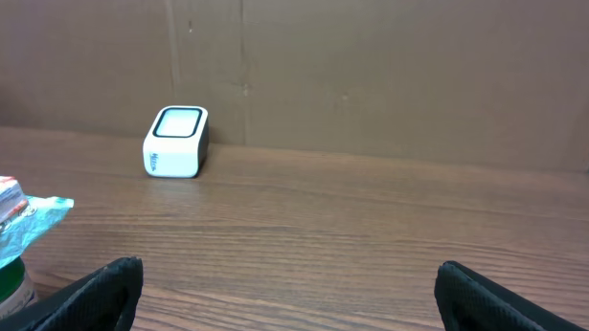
Between point (585, 176) and point (346, 253), which is further from where the shot was taken? point (585, 176)
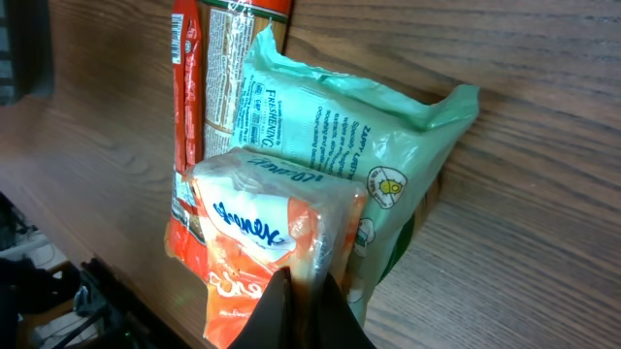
Between point (106, 30) and point (470, 82), which is further from where the shot was taken? point (106, 30)
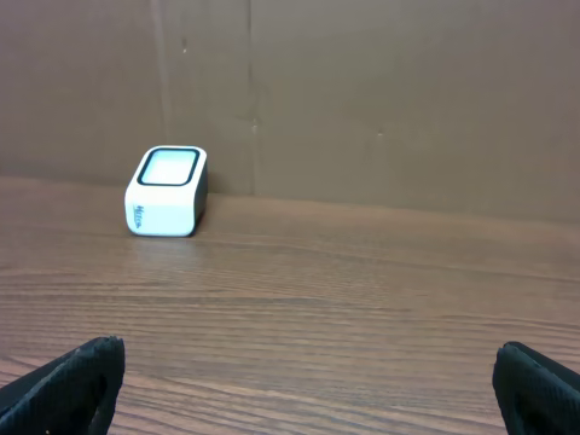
Between point (566, 395) and point (424, 119), which is further from where the shot was taken? point (424, 119)
